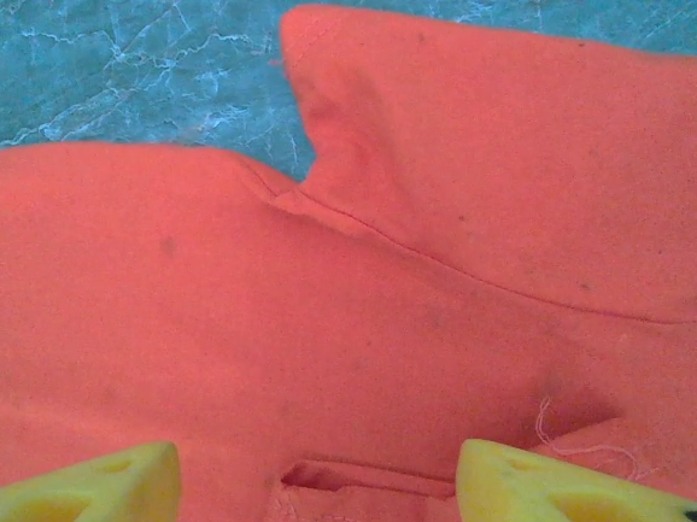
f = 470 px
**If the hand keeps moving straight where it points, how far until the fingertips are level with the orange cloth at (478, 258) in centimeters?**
Around 8.4 centimeters

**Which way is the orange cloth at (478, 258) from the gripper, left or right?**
Right

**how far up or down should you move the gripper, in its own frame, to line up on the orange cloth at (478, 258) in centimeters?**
Up by 0.9 centimeters

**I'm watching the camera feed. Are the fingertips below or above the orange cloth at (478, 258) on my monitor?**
Below

